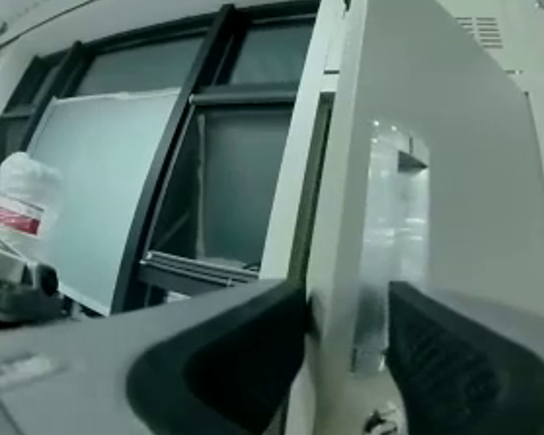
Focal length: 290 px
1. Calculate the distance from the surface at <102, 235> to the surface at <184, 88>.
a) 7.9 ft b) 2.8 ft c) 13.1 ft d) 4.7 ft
b)
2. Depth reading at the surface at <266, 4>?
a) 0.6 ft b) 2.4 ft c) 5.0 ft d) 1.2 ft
c)
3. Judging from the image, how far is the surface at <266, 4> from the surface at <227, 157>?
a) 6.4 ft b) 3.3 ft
b)
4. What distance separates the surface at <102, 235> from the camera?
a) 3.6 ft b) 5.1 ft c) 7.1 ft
b)
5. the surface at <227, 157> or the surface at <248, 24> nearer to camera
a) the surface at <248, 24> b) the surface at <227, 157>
b)
